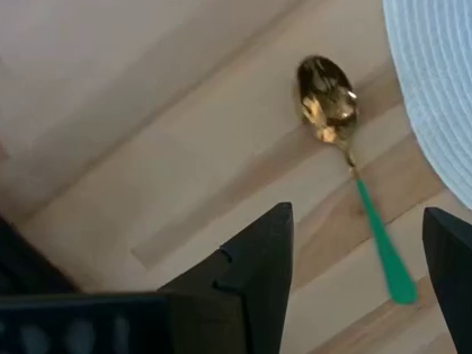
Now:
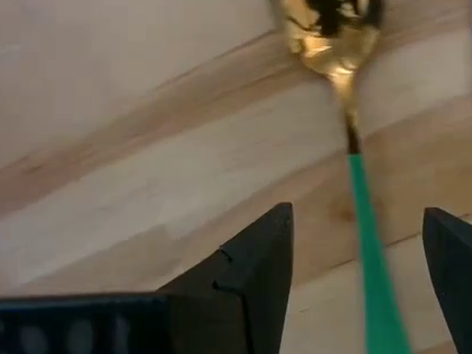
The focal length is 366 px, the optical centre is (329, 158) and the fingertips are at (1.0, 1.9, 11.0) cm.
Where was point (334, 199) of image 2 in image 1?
[351, 205]
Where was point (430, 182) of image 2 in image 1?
[402, 184]
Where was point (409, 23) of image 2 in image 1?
[370, 108]
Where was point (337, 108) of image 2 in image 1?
[342, 158]
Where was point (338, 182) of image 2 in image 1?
[351, 195]
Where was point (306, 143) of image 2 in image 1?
[329, 180]
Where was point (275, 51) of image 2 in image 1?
[303, 136]
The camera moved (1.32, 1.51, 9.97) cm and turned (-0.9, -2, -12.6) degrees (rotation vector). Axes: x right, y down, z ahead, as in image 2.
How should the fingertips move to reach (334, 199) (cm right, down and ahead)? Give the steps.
Match in image 1: (351, 205)
Lens distortion: small
Corrected for the turn = (351, 205) rotated by (0.9, 2, 12.6) degrees = (354, 204)
Parallax in x = 354 - 334 = 20 px
Pixels from centre = 354 - 329 = 25 px
Depth = (focal length * move right - pixels from centre * move ahead) / parallax = (366 * 1.32 - 25 * 9.97) / 20 = (483.12 - 249.25) / 20 = 233.87 / 20 = 11.7 cm
Right of the camera = (x - centre x) * depth / focal length = (334 - 329) * 11.7 / 366 = 0.2 cm
Down from the camera = (y - centre y) * depth / focal length = (199 - 158) * 11.7 / 366 = 1.3 cm
From the fingertips = (right, down, depth) - fingertips = (0.2, 1.3, 11.7) - (1.0, 1.9, 11.0) = (-0.8, -0.6, 0.7) cm
If I closed now, would that point be between the fingertips? maybe
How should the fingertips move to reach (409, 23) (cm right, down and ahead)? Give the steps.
Match in image 1: (370, 108)
Lens distortion: small
Corrected for the turn = (370, 108) rotated by (0.9, 2, 12.6) degrees = (394, 114)
Parallax in y = 114 - 23 = 91 px
Pixels from centre = 114 - 158 = -44 px
Depth = (focal length * move down - pixels from centre * move ahead) / parallax = (366 * 1.51 - (-44) * 9.97) / 91 = (552.66 - (-438.68)) / 91 = 991.34 / 91 = 10.9 cm
Right of the camera = (x - centre x) * depth / focal length = (409 - 329) * 10.9 / 366 = 2.4 cm
Down from the camera = (y - centre y) * depth / focal length = (23 - 158) * 10.9 / 366 = -4.0 cm
From the fingertips = (right, down, depth) - fingertips = (2.4, -4.0, 10.9) - (1.0, 1.9, 11.0) = (1.4, -5.9, -0.1) cm
If I closed now, would that point be between the fingertips? no
